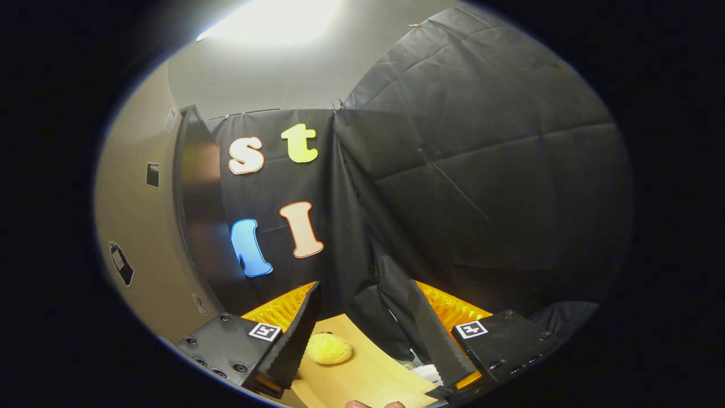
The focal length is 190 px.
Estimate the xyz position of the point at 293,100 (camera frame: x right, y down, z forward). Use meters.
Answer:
(-0.494, -0.866, 0.994)

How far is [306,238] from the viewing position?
886 mm

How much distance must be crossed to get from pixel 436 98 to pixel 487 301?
0.754 m

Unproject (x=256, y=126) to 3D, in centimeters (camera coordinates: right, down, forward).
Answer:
(-61.1, -53.6, 80.3)

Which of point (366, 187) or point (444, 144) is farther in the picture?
point (366, 187)

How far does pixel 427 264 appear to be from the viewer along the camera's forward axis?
0.659 meters

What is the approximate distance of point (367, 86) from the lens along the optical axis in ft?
2.211

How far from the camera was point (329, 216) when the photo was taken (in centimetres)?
98.2

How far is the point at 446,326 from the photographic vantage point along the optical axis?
0.071 meters

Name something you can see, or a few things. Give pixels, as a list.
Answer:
- open door (141,238)
- table (362,379)

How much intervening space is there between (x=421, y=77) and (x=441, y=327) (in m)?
0.685

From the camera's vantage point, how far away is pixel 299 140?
938 millimetres

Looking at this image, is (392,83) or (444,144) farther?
(392,83)

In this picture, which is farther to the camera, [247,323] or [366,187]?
[366,187]

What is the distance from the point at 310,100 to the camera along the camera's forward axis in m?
1.071

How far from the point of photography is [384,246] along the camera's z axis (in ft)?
3.036

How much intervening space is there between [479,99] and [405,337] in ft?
4.451

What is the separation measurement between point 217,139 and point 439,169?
105.8 cm
